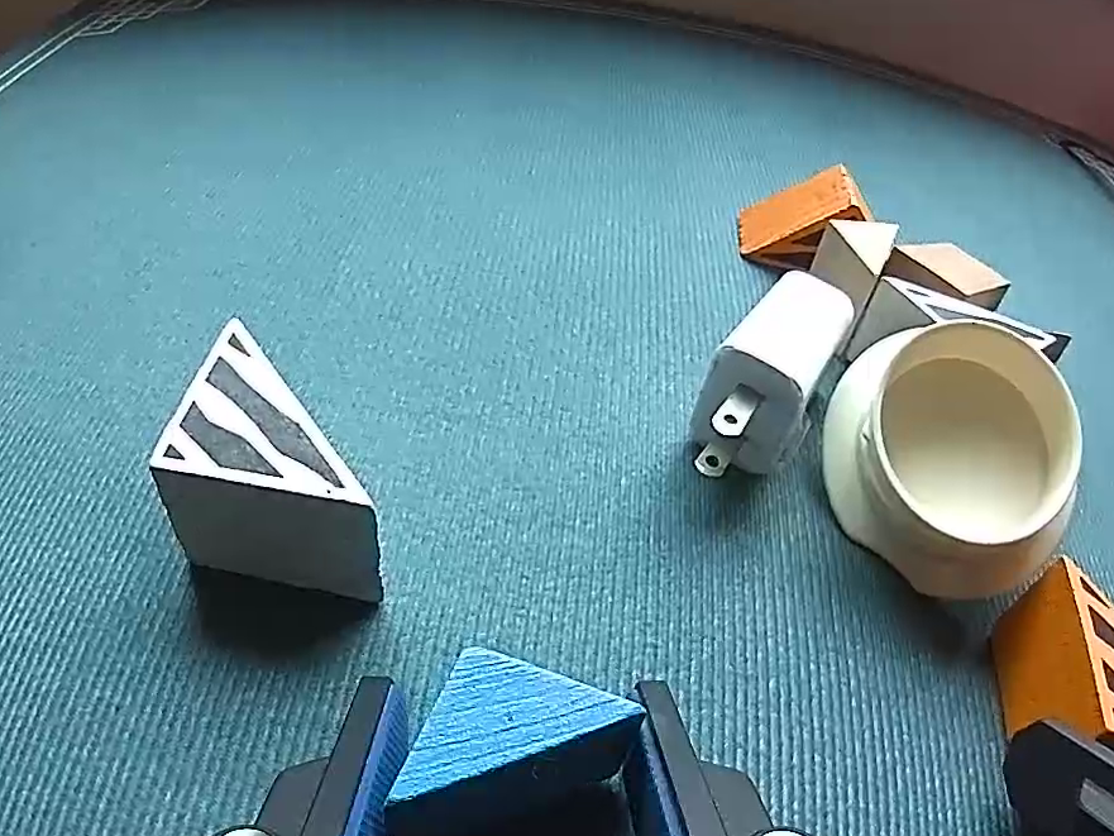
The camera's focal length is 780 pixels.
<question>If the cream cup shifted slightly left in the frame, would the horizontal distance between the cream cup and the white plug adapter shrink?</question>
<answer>Yes.</answer>
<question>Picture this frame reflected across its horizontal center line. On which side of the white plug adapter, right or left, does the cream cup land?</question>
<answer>Right.</answer>
